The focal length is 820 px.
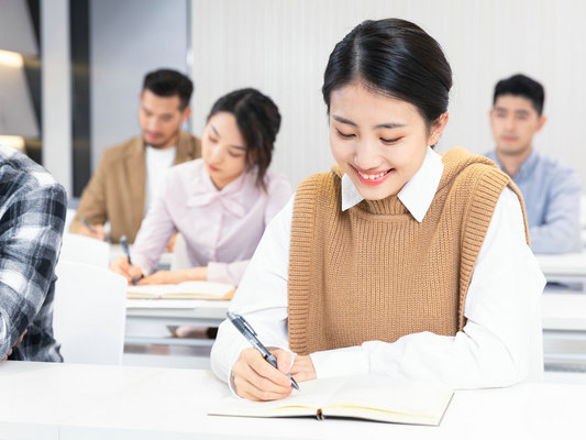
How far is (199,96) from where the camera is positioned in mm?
6162

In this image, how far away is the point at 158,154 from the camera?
3.93m

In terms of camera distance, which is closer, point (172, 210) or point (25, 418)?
point (25, 418)

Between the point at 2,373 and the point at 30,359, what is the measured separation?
0.72 ft

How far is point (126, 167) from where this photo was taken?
12.8 feet

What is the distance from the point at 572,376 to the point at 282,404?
4.52ft

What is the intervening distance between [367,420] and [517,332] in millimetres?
357

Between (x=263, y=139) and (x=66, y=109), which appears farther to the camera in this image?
(x=66, y=109)

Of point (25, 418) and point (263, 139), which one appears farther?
point (263, 139)

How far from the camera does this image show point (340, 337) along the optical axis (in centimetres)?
156

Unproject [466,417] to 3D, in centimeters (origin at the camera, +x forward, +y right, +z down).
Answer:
(116, 24, 28)

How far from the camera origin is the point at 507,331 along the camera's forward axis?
136 cm

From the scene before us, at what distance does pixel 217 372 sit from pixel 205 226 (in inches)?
64.4

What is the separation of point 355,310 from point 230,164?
140cm

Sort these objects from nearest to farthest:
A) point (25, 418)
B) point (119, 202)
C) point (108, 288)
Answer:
point (25, 418), point (108, 288), point (119, 202)

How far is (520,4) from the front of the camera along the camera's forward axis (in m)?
5.88

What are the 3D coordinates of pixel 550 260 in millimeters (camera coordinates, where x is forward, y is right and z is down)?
(3086, 965, 151)

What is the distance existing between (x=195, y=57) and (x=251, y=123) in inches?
138

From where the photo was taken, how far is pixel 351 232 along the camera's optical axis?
1.58 m

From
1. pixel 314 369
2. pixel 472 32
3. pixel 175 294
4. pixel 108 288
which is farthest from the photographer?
pixel 472 32

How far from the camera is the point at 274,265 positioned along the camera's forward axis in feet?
5.13

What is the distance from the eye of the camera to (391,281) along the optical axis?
59.8 inches

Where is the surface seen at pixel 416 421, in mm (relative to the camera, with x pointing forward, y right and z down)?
(1119, 167, 274)
